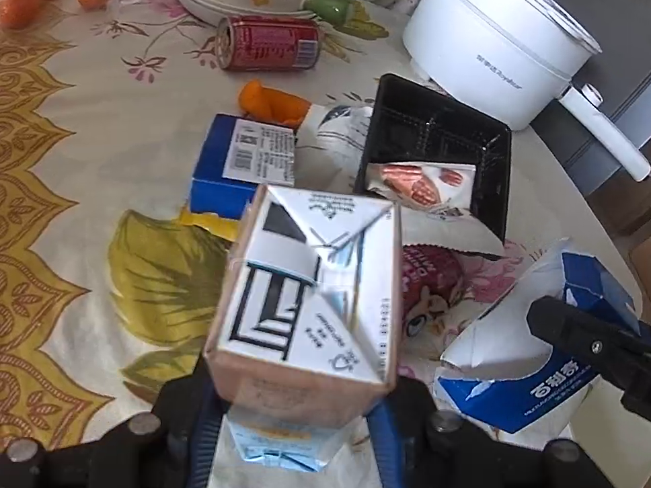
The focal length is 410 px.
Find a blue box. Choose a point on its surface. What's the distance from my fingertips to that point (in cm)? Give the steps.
Where the fingertips would meet: pixel (291, 349), depth ≈ 13.1 cm
Blue box: pixel (245, 153), depth ≈ 24.5 cm
Ahead = object depth − fingertip depth = 24.5 − 13.1 = 11.4 cm
Right of the fingertips ≈ -2.8 cm
Down from the fingertips ≈ -8.8 cm
Total distance = √(ahead² + right² + down²) = √(11.4² + (-2.8)² + (-8.8)²) = 14.7 cm
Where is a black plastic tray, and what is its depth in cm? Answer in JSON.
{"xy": [417, 123], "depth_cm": 30.4}
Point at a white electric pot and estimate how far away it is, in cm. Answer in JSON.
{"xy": [487, 32], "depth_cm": 37.5}
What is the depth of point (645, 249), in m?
1.05
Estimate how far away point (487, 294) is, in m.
0.30
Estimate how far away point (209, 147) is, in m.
0.24
